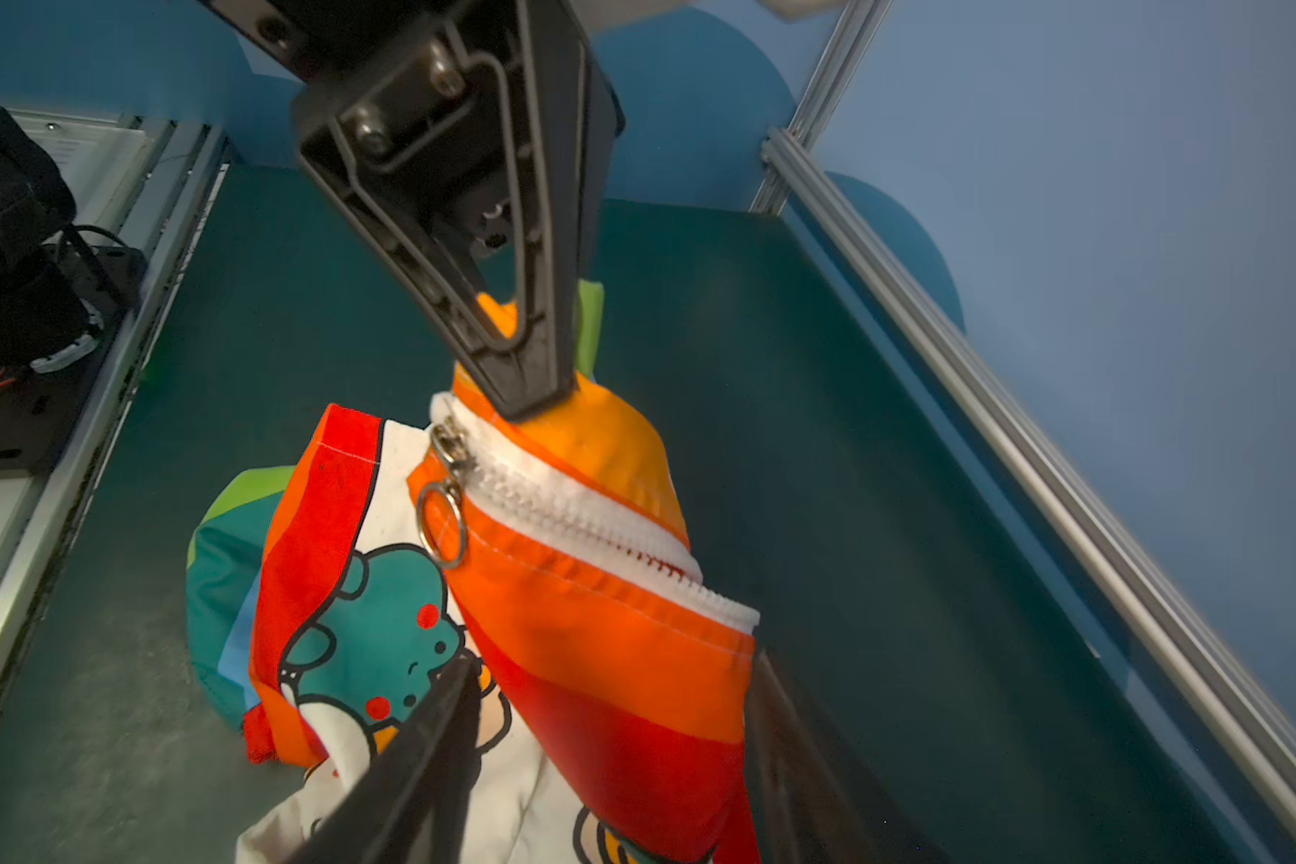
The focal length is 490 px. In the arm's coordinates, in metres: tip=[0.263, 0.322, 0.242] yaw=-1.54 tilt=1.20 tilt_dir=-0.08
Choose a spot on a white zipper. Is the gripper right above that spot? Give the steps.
White zipper: at (569, 521)
Spot straight below the gripper: (505, 776)
Gap right in the image ≈ -0.010 m (measured parallel to the ground, though from here the point appears right of the landing spot)
Gap up in the image ≈ 0.023 m
Image right, in the arm's axes = (cos(yaw), sin(yaw)) = (cos(-1.54), sin(-1.54)) = (0.031, -1.000)
Image up, in the arm's axes = (-sin(yaw), cos(yaw)) = (1.000, 0.031)
Move = gap right · image right + gap up · image up = -0.010 · (0.031, -1.000) + 0.023 · (1.000, 0.031) = (0.023, 0.011) m
Target = tip + move = (0.263, 0.322) + (0.023, 0.011) = (0.286, 0.333) m
Length of the move = √(0.023² + 0.011²) = 0.025 m
Lined up (within 0.02 m)? 0.025 ≥ 0.02, so no
